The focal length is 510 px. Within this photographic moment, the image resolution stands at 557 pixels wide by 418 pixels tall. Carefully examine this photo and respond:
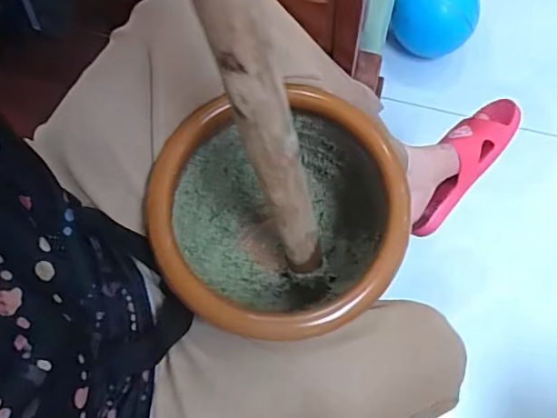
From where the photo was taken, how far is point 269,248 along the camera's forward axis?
24.33 inches

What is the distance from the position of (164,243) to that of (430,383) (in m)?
0.28

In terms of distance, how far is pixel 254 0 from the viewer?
0.889 ft

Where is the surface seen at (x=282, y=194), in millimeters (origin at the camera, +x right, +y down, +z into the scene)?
(3, -12, 419)

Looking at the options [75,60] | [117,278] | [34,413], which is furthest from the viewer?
[75,60]

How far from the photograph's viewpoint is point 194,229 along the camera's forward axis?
600 mm

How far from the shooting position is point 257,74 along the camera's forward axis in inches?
12.24

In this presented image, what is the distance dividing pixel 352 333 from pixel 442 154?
330mm

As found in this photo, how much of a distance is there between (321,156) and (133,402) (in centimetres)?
34.2

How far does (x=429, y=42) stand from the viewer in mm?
1110

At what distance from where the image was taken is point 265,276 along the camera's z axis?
60.1cm

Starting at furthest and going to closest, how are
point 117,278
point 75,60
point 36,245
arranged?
1. point 75,60
2. point 117,278
3. point 36,245

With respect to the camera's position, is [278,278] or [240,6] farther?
[278,278]

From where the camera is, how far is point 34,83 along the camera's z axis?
2.339ft

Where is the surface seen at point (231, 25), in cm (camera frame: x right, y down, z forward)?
(-2.6, -10.1, 28.0)

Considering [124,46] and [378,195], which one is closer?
[124,46]

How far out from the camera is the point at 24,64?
70.4cm

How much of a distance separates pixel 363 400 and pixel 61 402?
0.940 feet

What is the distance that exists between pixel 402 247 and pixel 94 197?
30.7 cm

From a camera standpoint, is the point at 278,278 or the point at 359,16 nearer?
the point at 359,16

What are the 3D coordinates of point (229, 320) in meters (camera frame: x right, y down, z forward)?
(-0.044, 0.100, 0.459)

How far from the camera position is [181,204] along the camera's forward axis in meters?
0.57

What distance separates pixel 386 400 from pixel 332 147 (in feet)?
0.91
